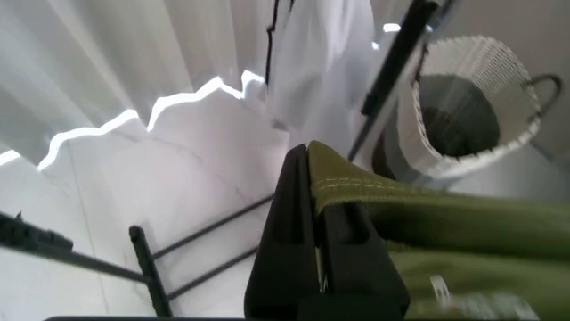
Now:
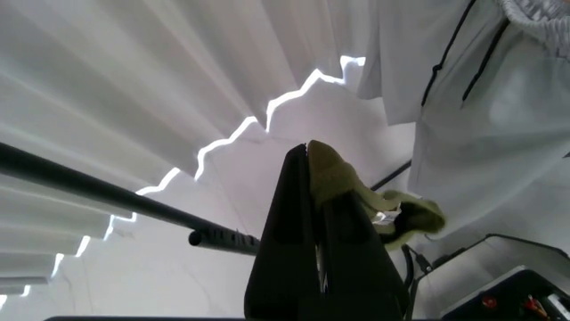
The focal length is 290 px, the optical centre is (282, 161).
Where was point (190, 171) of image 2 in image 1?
[33, 158]
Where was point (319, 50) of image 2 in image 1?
[221, 57]
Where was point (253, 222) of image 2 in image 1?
[103, 231]
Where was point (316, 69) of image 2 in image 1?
[217, 77]
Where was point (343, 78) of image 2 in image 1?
[243, 93]
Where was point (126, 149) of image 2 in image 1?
out of view
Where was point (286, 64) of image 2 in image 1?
[182, 61]
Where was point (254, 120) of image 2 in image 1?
[135, 115]
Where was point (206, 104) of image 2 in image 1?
[70, 79]
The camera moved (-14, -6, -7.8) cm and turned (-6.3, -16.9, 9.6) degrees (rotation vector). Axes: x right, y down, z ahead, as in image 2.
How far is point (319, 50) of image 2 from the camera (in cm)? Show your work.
In image 1: (221, 57)
Lens distortion: small
Corrected for the turn = (221, 57) rotated by (6.3, 16.9, -9.6) degrees = (287, 28)
Parallax in x = 287 − 319 = -32 px
Pixels from centre = 287 − 282 = 5 px
Depth = (focal length × move right − pixels from centre × move ahead) ÷ parallax = (290 × (-14) − 5 × (-7.8)) ÷ (-32) = (-4060 − (-39)) ÷ (-32) = -4021 ÷ (-32) = 125.7 cm
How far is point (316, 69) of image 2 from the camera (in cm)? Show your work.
In image 1: (217, 77)
Lens distortion: small
Corrected for the turn = (217, 77) rotated by (6.3, 16.9, -9.6) degrees = (287, 49)
Parallax in x = 287 − 316 = -29 px
Pixels from centre = 287 − 282 = 5 px
Depth = (focal length × move right − pixels from centre × move ahead) ÷ parallax = (290 × (-14) − 5 × (-7.8)) ÷ (-29) = (-4060 − (-39)) ÷ (-29) = -4021 ÷ (-29) = 138.7 cm
